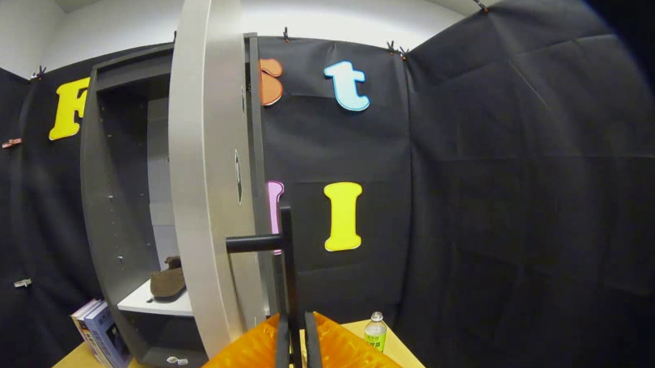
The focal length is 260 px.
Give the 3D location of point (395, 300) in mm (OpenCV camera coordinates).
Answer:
(345, 626, 1127)

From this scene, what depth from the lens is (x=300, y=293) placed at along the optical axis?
1007mm

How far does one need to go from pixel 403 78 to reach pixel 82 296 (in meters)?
1.740

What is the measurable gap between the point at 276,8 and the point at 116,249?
134.7 cm

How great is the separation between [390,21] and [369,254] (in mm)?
1401

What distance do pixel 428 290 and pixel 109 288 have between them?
1.131 m

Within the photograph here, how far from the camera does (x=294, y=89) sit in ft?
3.324

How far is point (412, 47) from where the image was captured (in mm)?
1204

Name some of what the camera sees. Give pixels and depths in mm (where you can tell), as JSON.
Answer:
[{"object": "door handle", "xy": [289, 269]}, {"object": "shelf", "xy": [150, 303], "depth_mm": 411}]

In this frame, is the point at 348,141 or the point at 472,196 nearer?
the point at 472,196

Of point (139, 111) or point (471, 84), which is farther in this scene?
point (471, 84)

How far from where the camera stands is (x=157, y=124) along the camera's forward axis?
0.645 meters

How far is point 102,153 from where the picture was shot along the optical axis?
0.408 metres

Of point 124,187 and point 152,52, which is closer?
point 152,52

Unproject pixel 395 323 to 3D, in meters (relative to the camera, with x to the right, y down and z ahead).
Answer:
(0.372, 0.804, 1.151)

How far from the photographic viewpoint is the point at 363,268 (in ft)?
3.545

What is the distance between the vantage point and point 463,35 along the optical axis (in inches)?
30.23

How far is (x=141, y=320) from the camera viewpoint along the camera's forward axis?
452 millimetres
